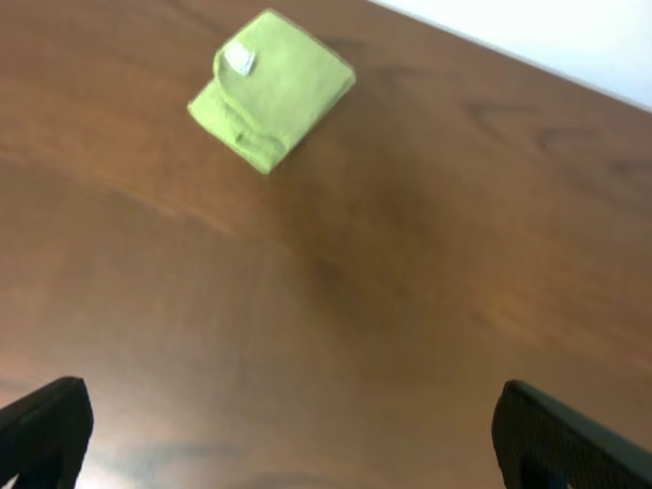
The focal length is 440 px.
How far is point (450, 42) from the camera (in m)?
0.551
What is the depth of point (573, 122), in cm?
54.8
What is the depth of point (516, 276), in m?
0.475
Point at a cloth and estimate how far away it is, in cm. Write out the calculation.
Pixel: (283, 79)
Edge pixels: (220, 50), (312, 125)
Size in the image = sqrt((312 - 220)^2 + (125 - 50)^2) = 119 px
Real size: about 11.5 cm
Depth = focal length * real size / size in the image = 440 * 11.5 / 119 = 42.5 cm
